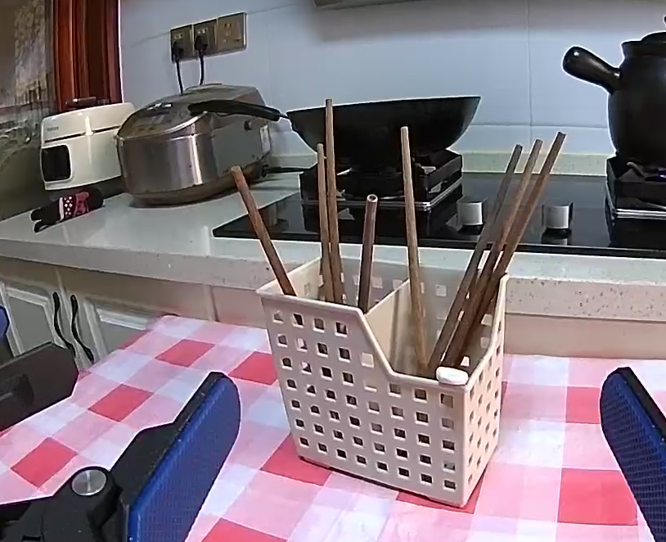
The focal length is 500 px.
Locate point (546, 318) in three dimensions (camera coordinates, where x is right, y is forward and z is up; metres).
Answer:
(0.207, 0.460, -0.048)

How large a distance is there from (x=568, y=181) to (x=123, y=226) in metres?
0.779

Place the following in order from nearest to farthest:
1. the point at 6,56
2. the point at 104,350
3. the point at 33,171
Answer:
the point at 104,350 < the point at 6,56 < the point at 33,171

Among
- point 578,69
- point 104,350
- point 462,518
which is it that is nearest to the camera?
point 462,518

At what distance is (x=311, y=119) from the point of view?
723 mm

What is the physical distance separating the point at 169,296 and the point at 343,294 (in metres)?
0.391

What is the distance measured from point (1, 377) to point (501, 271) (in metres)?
0.282

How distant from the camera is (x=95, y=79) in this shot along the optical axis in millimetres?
1348

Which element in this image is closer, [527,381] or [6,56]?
[527,381]

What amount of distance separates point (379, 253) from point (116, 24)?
4.193 feet

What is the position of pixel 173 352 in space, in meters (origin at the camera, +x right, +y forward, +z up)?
(-0.195, 0.586, -0.098)

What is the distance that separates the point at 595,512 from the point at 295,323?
24.0 cm

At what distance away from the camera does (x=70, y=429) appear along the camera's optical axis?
17.39 inches

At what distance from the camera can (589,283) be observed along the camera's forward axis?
42.1cm

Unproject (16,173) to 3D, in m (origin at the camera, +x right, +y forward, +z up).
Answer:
(-0.963, 1.281, 0.269)

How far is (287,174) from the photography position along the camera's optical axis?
111.6cm

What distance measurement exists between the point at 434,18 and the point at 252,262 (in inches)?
27.49

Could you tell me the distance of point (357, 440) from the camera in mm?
342

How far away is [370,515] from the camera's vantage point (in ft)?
1.055

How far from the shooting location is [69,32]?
125.8 centimetres

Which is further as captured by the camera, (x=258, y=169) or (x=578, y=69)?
(x=258, y=169)

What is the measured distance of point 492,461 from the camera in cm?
35.4

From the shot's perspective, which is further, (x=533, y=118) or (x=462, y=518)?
(x=533, y=118)
